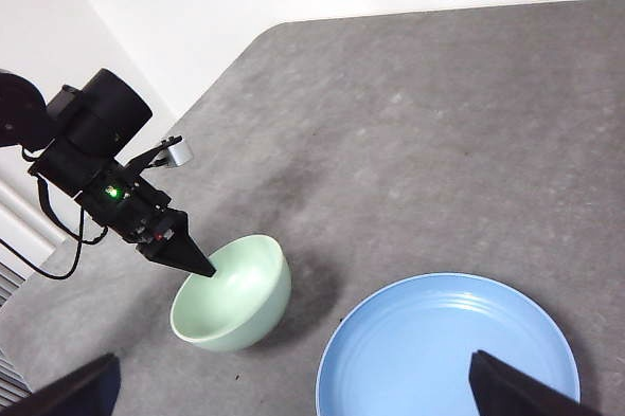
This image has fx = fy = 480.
Ignoring left-right and up-down, how far ahead of the fingers along the approach axis is the bowl at [234, 297], in m? Digits only.

0.375

Would a 0.09 m advance of the TCP along its approach vector fall short of the plate at [445, 393]? True or false?

True.

So is the bowl at [234, 297] left of the fingers, or right of them?

left

Tell me how to nudge the arm so it's aiming right at the plate at [445, 393]. (in m) Digits only. Positive means left and up.

-0.121, -0.173

